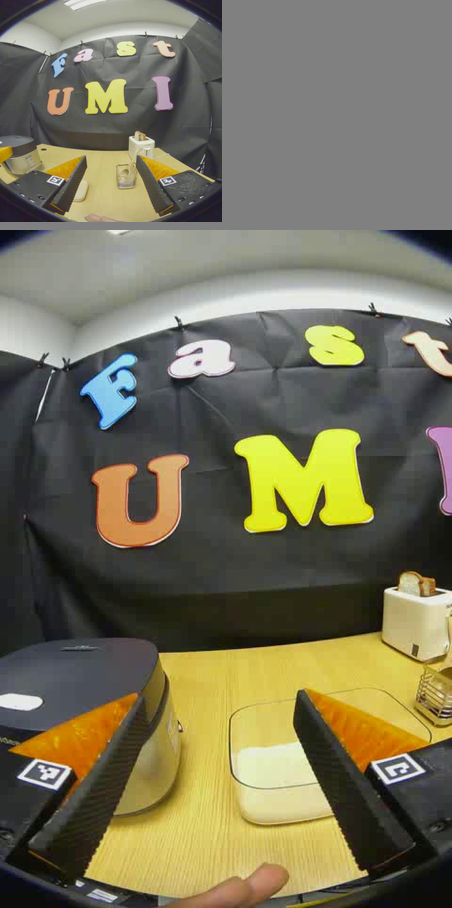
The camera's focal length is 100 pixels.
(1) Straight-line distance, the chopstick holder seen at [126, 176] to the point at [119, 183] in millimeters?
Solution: 41 millimetres
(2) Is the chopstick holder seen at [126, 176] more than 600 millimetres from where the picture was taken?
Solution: No
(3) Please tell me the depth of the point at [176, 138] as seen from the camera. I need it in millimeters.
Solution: 637 millimetres
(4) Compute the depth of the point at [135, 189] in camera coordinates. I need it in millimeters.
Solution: 250 millimetres
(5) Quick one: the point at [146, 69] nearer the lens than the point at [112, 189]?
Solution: No
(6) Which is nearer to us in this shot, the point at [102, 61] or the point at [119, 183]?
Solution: The point at [119, 183]
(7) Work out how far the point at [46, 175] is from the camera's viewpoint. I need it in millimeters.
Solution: 60 millimetres
